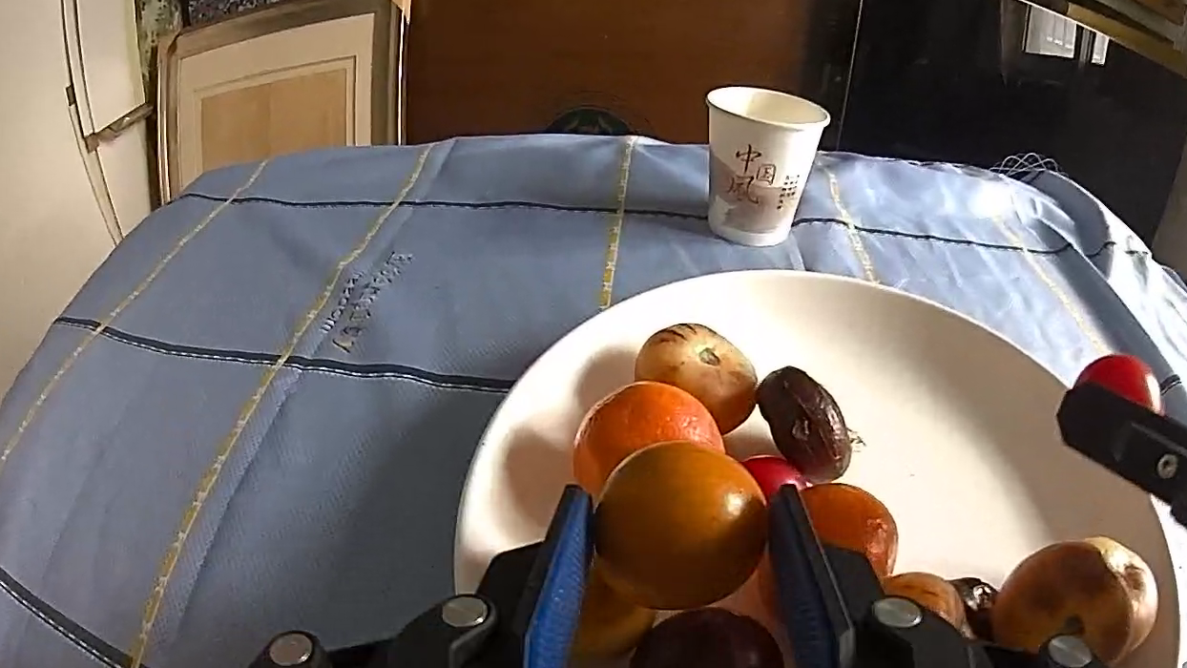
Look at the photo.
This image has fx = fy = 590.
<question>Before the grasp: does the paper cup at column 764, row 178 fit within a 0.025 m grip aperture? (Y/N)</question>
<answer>N</answer>
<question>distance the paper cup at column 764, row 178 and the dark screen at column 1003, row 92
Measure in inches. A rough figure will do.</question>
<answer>Approximately 40 in.</answer>
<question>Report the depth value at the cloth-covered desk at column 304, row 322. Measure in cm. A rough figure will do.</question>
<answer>The depth is 26 cm.</answer>
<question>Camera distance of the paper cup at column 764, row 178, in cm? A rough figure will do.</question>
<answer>I'd estimate 32 cm.</answer>
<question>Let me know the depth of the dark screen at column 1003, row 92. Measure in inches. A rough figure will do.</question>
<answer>The depth is 39 in.</answer>
